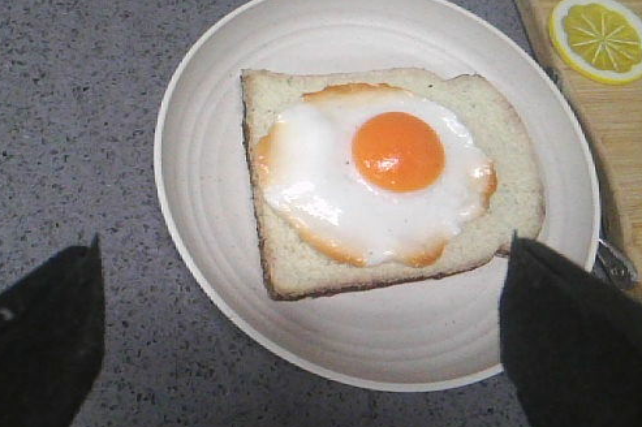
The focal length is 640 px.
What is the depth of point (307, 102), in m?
0.29
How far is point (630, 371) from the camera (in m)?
0.07
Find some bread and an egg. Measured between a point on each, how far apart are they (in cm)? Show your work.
Bread: pixel (297, 271), depth ≈ 26.0 cm
Egg: pixel (375, 171), depth ≈ 27.8 cm
Offset in the image plane ≈ 5.2 cm
Depth offset = 27.8 - 26.0 = 1.8 cm
Distance = √(offset in the image plane² + depth offset²) = √(5.2² + 1.8²) = 5.5 cm
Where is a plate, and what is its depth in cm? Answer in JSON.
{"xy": [422, 336], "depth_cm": 26.8}
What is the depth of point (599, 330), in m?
0.08
